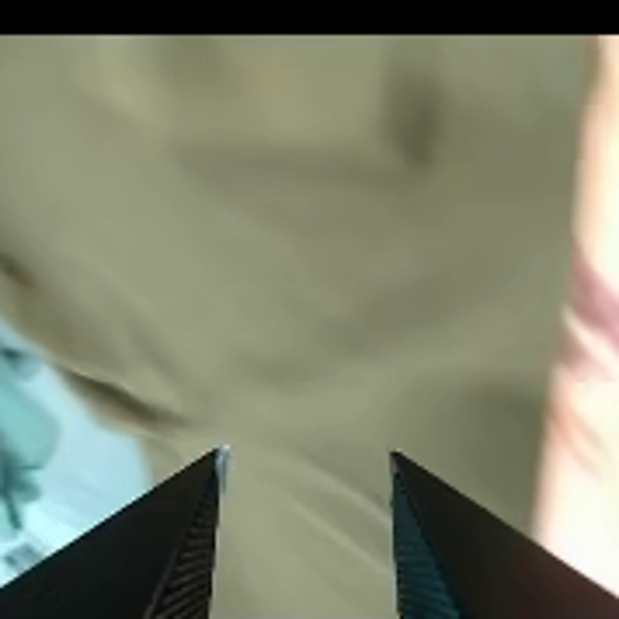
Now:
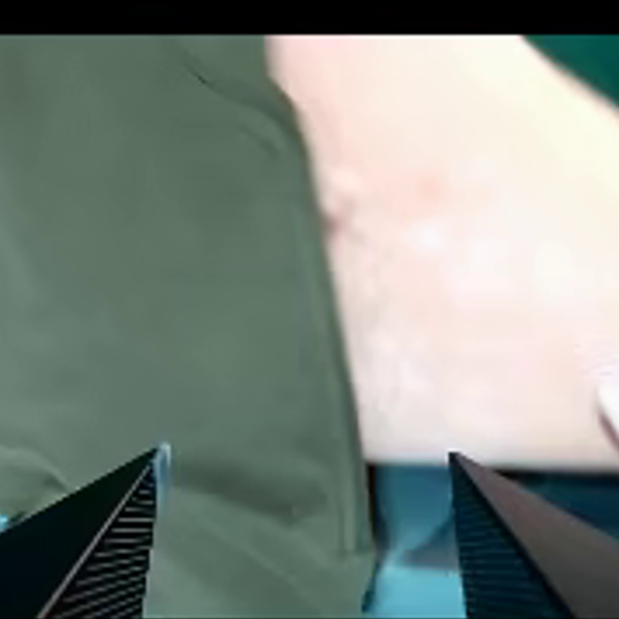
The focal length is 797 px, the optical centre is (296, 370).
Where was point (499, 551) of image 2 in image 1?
on the gripper
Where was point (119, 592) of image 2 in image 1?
on the gripper
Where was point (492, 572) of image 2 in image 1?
on the gripper
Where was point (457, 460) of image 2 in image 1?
on the gripper
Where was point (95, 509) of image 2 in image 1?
on the gripper
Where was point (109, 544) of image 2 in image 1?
on the gripper
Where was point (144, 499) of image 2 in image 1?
on the gripper
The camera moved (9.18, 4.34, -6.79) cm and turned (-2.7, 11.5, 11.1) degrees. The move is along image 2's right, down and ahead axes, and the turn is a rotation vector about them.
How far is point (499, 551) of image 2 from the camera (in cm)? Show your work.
Same point in image 1: it moves with the camera, so can't triangulate
Estimated depth ~ 12.8 cm
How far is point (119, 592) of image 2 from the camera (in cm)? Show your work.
Same point in image 1: it moves with the camera, so can't triangulate
Estimated depth ~ 13.6 cm
